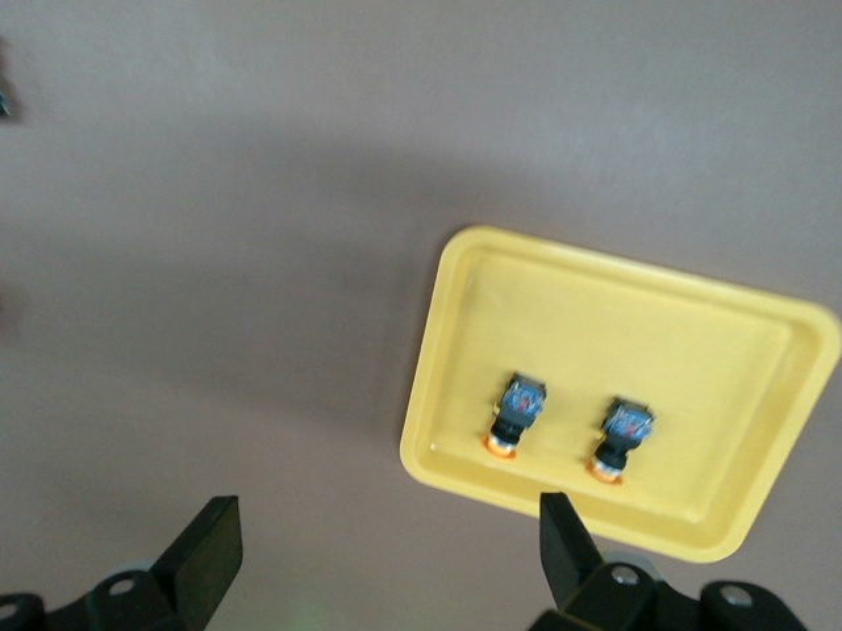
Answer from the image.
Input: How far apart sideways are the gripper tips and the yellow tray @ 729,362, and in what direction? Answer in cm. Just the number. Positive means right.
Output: +28.4
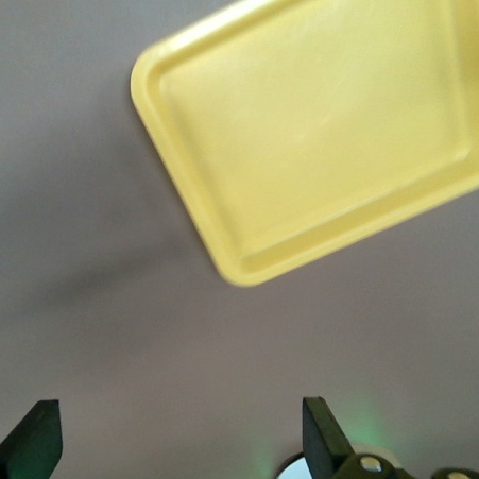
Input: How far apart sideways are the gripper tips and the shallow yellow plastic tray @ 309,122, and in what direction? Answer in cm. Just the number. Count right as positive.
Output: +11.6
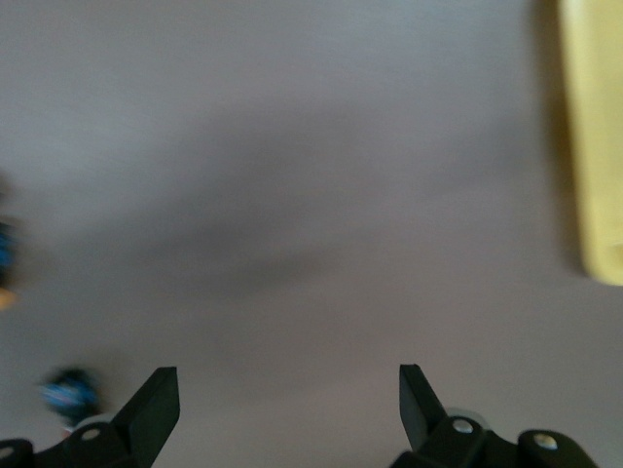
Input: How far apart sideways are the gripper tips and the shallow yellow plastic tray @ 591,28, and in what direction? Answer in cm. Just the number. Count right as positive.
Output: +20.9
